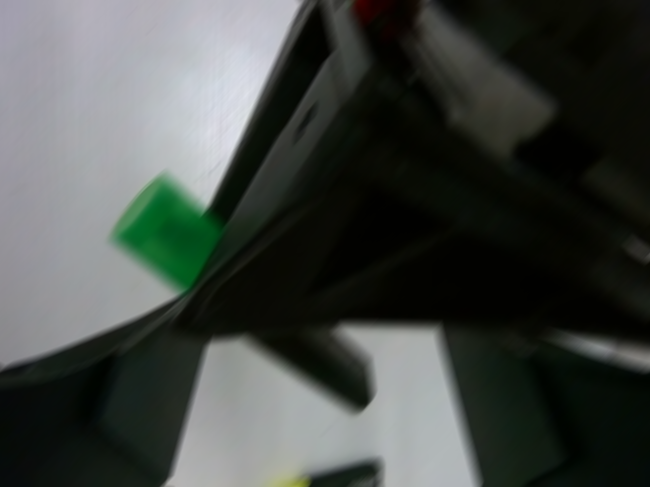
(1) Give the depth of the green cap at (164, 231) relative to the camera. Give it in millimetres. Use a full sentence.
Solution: Relative to the camera, the green cap at (164, 231) sits at a depth of 93 mm.
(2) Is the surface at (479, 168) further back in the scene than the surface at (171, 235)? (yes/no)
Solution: no
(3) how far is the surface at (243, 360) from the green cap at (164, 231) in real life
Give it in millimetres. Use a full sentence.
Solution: The distance of the green cap at (164, 231) from the surface at (243, 360) is about 210 mm.
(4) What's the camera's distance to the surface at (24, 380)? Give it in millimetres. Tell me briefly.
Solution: The surface at (24, 380) sits 65 mm from the camera.
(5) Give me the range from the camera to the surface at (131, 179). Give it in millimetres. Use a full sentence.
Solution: The distance from the camera to the surface at (131, 179) comes out to 248 mm.
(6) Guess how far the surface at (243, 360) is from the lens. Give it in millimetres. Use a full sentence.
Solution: From the lens, the surface at (243, 360) is about 283 mm away.
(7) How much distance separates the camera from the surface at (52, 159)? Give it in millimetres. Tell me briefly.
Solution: The depth of the surface at (52, 159) is 226 mm.
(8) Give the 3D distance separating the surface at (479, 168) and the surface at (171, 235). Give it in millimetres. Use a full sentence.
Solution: The surface at (479, 168) and the surface at (171, 235) are 71 mm apart.
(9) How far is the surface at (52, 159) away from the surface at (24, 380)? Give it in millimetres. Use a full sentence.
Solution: The estimated distance from the surface at (24, 380) to the surface at (52, 159) is 206 mm.
